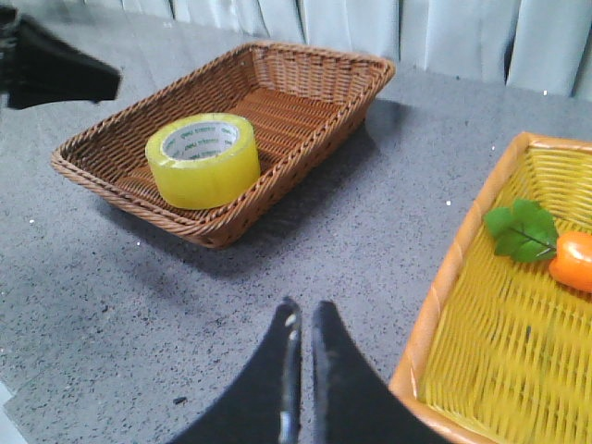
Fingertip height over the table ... 7.7 in
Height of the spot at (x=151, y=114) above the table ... 2.1 in
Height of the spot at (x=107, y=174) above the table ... 1.0 in
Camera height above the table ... 11.7 in
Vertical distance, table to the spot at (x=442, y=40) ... 2.0 in
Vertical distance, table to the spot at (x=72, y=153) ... 2.4 in
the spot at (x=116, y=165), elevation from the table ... 1.0 in
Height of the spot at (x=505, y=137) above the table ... 0.0 in
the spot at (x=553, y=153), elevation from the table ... 2.2 in
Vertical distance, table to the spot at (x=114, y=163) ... 1.1 in
